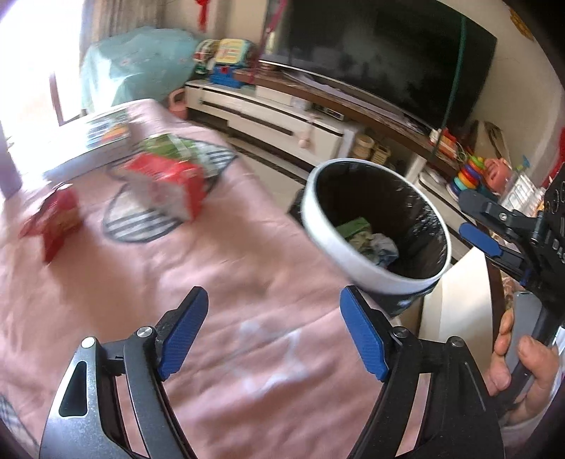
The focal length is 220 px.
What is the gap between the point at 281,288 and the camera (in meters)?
0.171

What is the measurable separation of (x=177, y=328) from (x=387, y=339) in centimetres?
8.3

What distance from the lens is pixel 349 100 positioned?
84.1 centimetres

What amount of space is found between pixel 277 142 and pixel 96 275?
1.109 m

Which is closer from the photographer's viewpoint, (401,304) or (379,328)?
(379,328)

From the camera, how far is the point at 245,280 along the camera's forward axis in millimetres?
172

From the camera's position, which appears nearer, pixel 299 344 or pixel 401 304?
pixel 299 344

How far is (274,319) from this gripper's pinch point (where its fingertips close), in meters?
0.039

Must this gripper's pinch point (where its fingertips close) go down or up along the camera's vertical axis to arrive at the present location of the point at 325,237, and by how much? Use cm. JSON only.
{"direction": "up", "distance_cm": 3.0}

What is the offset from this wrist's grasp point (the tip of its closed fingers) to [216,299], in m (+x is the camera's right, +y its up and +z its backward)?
(-0.043, -0.017, -0.028)

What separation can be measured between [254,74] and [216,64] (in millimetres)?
393

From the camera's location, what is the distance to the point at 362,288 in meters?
0.185

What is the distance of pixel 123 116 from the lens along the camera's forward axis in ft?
0.969

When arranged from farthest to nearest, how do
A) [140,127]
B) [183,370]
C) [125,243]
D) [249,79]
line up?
[249,79]
[140,127]
[125,243]
[183,370]

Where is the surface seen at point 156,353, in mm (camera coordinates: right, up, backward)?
(-41, -44, -61)

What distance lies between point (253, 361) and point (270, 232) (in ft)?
0.372

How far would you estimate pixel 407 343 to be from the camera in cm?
6.3

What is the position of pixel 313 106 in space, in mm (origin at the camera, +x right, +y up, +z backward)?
(218, 666, -1008)

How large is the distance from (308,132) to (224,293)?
0.992 m

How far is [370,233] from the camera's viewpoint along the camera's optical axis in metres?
0.311

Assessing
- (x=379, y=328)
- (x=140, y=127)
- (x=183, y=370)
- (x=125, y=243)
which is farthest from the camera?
(x=140, y=127)

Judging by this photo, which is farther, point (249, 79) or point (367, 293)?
point (249, 79)

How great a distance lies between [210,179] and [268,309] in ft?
0.521

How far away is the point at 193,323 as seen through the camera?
3.59 inches

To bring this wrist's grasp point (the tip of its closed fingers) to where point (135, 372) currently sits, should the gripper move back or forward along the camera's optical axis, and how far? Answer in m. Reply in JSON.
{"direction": "back", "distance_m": 0.082}

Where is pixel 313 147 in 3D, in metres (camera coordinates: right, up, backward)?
(0.206, 0.417, -1.006)

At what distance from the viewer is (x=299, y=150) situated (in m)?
1.059
